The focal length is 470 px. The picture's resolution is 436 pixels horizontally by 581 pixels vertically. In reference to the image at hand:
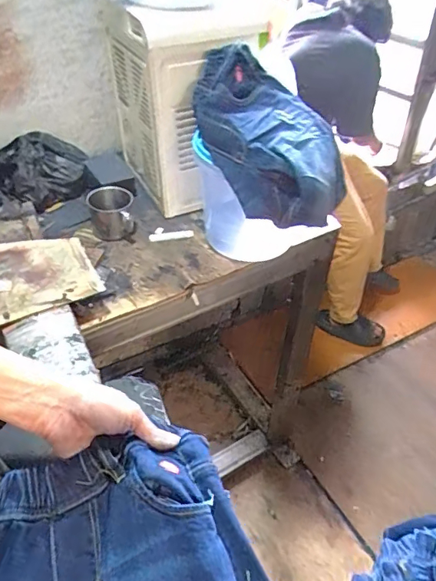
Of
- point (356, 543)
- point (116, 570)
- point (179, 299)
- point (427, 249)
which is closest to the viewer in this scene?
point (116, 570)

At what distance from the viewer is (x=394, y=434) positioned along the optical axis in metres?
1.57

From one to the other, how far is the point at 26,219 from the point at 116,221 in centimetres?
16.5

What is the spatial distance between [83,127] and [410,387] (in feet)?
4.50

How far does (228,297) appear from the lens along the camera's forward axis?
0.88 meters

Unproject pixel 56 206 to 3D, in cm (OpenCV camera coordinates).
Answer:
(-33.0, -17.1, 95.8)

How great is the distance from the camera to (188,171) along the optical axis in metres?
0.85

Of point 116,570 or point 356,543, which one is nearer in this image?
point 116,570

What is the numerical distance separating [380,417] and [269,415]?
408mm

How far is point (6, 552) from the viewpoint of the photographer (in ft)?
1.38

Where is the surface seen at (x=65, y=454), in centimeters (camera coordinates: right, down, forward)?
(-14.8, 15.9, 45.5)

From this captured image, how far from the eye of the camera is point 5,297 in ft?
2.26

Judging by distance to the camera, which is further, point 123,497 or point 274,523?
point 274,523

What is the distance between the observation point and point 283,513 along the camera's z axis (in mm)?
1363

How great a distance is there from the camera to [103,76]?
1006mm

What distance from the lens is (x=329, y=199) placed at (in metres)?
0.68

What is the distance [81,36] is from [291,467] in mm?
1274

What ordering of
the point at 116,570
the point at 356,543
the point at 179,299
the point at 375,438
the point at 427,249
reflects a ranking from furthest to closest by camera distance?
the point at 427,249 > the point at 375,438 > the point at 356,543 > the point at 179,299 > the point at 116,570

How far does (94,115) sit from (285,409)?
1.04m

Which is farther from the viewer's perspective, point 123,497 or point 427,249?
point 427,249

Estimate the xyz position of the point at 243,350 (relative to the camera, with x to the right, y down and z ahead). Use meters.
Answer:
(0.094, 0.220, 1.727)

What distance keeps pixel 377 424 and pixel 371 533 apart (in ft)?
1.18

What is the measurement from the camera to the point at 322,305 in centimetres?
169.1
